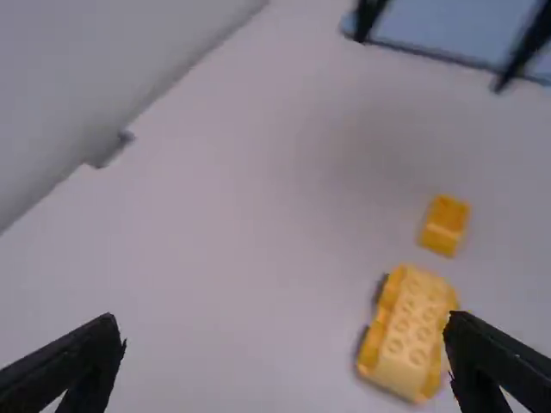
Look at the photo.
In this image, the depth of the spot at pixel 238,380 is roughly 26.6 cm.
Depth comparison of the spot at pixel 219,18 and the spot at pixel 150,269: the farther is the spot at pixel 219,18.
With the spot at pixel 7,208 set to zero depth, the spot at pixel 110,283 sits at -6.0 cm.
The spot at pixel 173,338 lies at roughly 28.8 cm from the camera.
